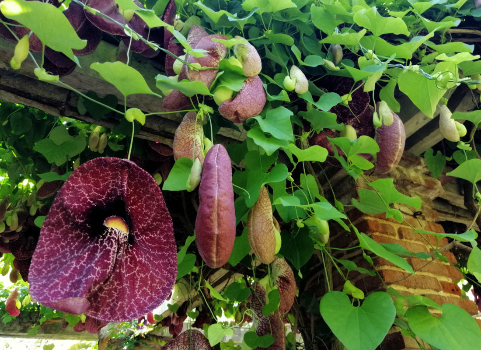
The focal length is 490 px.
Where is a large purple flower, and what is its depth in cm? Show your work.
Position in the image: (106, 244)
Opposite edges: (87, 315), (126, 160)
Size in pixels = √((126 − 87)² + (315 − 160)²) = 160 px
Real size ≈ 18.2 cm
Distance from the camera = focal length × real size / size in pixels = 490 × 18.2 / 160 = 55.7 cm
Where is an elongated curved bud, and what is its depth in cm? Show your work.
Position in the image: (215, 208)
Opposite edges: (214, 268), (217, 144)
Size in pixels = √((217 − 214)² + (268 − 144)²) = 124 px
Real size ≈ 13.6 cm
Distance from the camera = focal length × real size / size in pixels = 490 × 13.6 / 124 = 53.7 cm
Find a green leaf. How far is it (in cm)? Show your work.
Position in the image: (123, 77)
Opposite edges: (92, 63), (159, 96)
Size in pixels = √((159 − 92)² + (96 − 63)²) = 75 px
Real size ≈ 9.1 cm
Distance from the camera = focal length × real size / size in pixels = 490 × 9.1 / 75 = 59.5 cm
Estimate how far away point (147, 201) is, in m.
0.57
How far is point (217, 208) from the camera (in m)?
0.53
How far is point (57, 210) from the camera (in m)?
0.55
